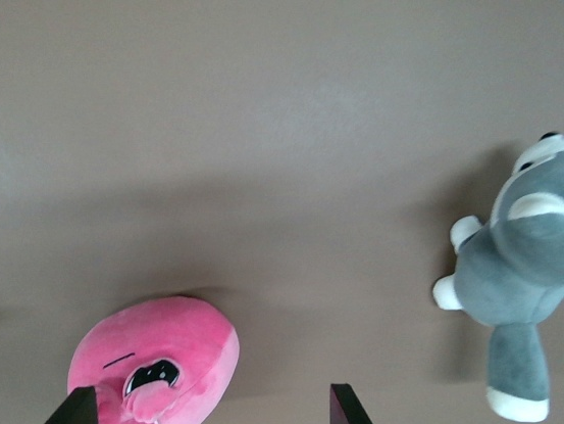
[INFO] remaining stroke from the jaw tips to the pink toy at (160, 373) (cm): 16.1
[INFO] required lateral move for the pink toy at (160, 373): left
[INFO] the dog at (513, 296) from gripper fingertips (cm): 35.0
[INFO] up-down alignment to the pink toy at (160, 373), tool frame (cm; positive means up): -6.5
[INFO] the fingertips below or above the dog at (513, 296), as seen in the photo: below
